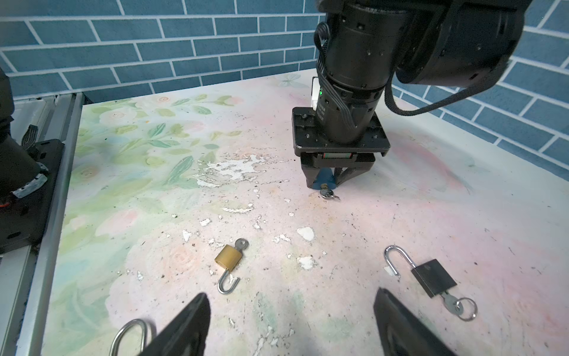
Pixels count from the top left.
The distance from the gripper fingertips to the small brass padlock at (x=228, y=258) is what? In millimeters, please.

134 mm.

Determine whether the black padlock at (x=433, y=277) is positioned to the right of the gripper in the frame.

Yes.

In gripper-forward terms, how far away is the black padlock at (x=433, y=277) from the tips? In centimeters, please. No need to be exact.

8 cm.

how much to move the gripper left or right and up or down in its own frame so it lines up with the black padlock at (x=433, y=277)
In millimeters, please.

Right 152 mm, then down 86 mm.

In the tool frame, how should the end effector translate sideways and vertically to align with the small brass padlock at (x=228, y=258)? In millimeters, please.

Left 62 mm, then down 71 mm.

